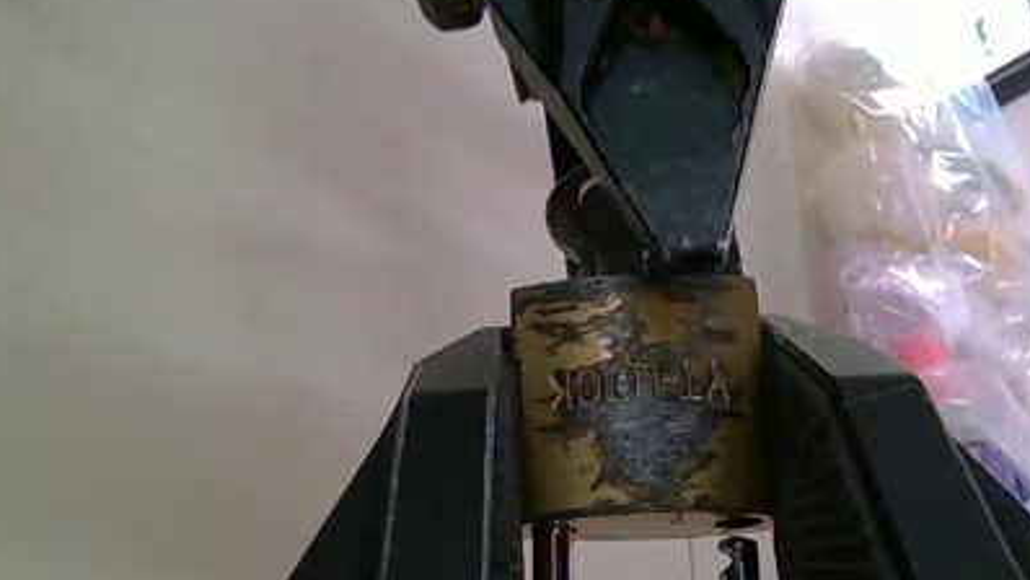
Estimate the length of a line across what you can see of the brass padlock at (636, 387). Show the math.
Actual size ≈ 2.2 cm
Opposite edges: (636, 278), (636, 513)
Size in the image = 513 - 278 = 235 px
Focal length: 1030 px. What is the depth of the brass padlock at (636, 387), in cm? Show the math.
Distance = focal length · actual size / size in the image = 1030 · 2.2 / 235 = 9.6 cm
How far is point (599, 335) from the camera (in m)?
0.10
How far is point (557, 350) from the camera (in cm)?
9.5
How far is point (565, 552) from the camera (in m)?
0.10
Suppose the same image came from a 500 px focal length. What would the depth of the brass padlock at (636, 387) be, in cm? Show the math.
Distance = focal length · actual size / size in the image = 500 · 2.2 / 235 = 4.7 cm
